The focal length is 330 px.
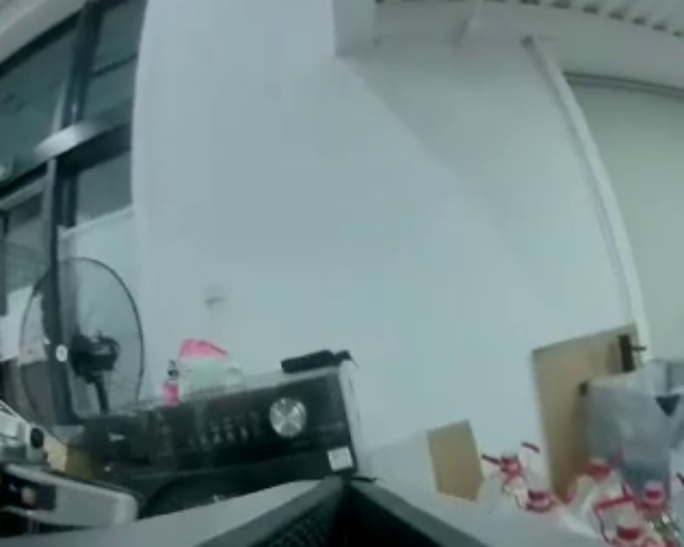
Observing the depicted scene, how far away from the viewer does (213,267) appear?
57.96 inches

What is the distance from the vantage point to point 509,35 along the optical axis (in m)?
1.65

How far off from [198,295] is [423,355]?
1.05 meters

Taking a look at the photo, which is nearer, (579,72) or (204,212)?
(204,212)

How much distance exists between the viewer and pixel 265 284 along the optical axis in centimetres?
144.3

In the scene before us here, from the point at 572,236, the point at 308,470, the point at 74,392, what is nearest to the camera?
the point at 308,470

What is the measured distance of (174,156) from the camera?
5.218ft

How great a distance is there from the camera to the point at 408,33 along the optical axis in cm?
164.7

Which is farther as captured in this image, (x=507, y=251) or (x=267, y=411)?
(x=507, y=251)

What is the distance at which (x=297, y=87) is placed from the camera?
1.62 metres

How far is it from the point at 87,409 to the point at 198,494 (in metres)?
1.86

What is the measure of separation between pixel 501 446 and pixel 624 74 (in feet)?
8.82

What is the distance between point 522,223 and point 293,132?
1.18 meters

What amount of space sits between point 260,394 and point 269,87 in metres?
1.63

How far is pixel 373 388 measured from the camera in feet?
4.36

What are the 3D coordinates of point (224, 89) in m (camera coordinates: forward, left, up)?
(1.650, 0.636, 1.003)

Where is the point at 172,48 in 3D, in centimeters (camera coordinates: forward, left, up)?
(174.4, 104.0, 140.4)

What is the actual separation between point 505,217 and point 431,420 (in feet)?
3.26

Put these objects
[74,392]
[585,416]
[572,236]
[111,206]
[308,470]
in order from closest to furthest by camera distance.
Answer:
[308,470] → [585,416] → [572,236] → [74,392] → [111,206]

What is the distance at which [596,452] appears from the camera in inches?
42.55

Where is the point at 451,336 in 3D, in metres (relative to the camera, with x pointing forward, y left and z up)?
(1.355, -0.472, -0.266)

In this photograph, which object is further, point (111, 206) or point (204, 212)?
point (111, 206)

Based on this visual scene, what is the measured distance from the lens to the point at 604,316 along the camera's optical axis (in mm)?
1335
